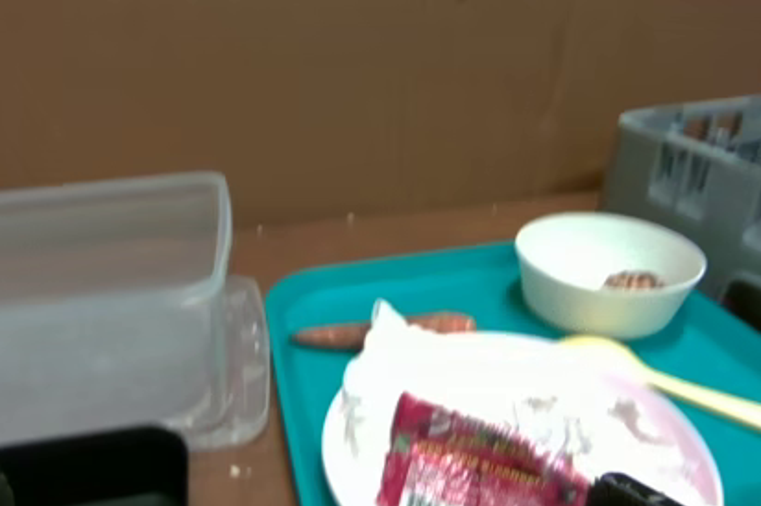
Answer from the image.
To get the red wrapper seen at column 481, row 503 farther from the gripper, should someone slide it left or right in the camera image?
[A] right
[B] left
[A]

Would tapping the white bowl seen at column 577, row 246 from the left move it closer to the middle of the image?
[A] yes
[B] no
[B]

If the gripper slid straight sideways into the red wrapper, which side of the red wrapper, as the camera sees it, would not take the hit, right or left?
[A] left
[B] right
[B]

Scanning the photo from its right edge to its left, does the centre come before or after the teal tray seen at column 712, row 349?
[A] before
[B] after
[B]

